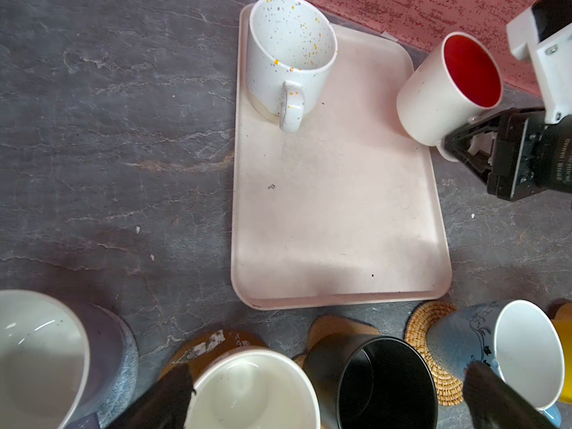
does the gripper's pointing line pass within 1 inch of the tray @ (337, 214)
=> nope
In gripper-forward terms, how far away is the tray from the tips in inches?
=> 9.7 inches
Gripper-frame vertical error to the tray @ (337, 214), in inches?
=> down: 2.3 inches
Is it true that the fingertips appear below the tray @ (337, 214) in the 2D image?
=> yep
